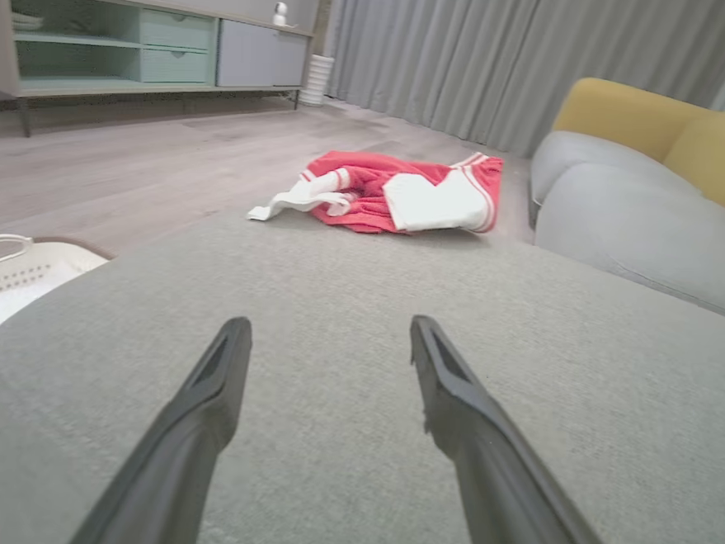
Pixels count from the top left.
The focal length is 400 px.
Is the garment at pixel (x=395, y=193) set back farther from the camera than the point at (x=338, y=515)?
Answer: Yes.
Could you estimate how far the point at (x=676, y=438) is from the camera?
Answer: As far as I can tell, the point at (x=676, y=438) is 0.246 m from the camera.
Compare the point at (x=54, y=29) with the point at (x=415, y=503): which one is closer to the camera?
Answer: Comparing the point at (x=54, y=29) with the point at (x=415, y=503), the nearer to the camera is the point at (x=415, y=503).
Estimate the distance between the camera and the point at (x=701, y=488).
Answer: The distance from the camera to the point at (x=701, y=488) comes out to 0.219 m.
